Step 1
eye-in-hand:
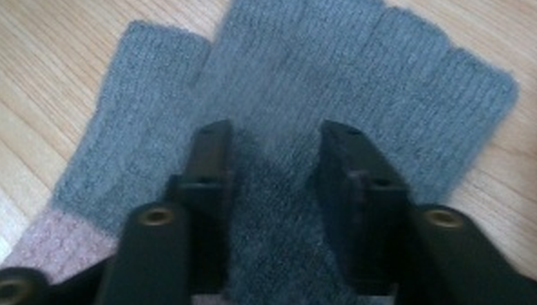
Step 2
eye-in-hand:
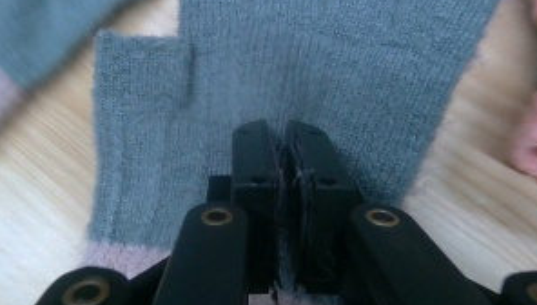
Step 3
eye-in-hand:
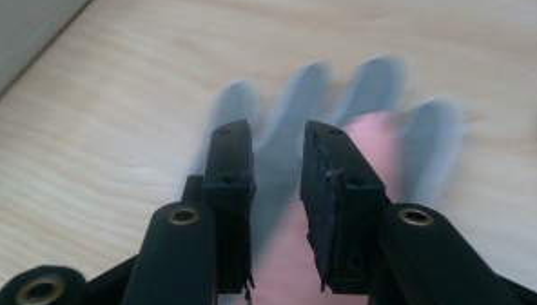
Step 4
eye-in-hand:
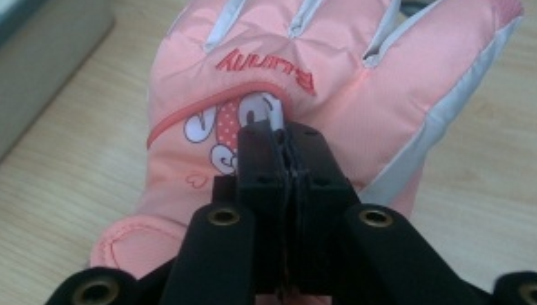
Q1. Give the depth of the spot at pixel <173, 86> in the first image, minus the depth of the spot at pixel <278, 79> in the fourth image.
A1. -2.7 centimetres

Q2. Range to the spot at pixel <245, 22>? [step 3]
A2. 26.9 centimetres

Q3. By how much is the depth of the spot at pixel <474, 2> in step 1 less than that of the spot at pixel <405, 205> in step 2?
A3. 2.2 centimetres

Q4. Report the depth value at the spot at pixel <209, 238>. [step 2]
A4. 6.4 centimetres

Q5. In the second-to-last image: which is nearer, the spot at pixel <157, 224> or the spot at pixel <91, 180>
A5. The spot at pixel <157, 224>

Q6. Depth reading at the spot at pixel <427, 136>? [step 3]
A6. 17.6 centimetres

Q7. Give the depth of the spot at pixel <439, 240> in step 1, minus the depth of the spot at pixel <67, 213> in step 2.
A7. -9.2 centimetres

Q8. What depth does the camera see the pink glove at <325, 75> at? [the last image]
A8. 13.5 centimetres

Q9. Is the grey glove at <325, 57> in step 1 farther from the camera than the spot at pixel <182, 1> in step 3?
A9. No

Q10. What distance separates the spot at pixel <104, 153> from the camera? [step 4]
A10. 28.1 centimetres

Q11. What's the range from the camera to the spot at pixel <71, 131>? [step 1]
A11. 11.7 centimetres

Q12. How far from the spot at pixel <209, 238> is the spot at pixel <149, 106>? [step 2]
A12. 6.5 centimetres

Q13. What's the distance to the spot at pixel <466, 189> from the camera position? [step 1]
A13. 11.1 centimetres

